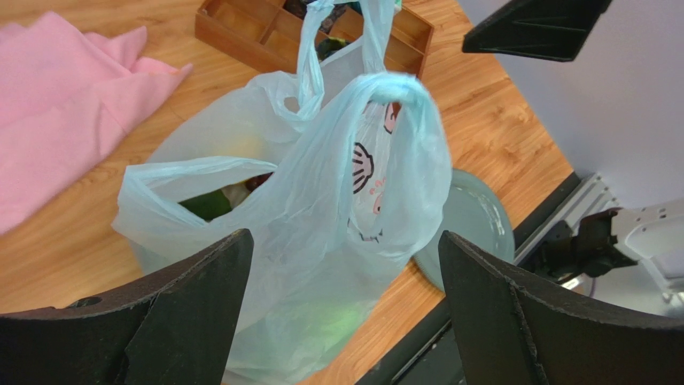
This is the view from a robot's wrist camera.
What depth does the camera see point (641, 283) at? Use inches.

29 in

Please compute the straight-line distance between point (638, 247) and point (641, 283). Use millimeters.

357 mm

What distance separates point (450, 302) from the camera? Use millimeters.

133 mm

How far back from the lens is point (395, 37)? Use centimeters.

62 cm

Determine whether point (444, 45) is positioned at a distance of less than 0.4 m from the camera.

no

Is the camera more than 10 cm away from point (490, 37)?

yes

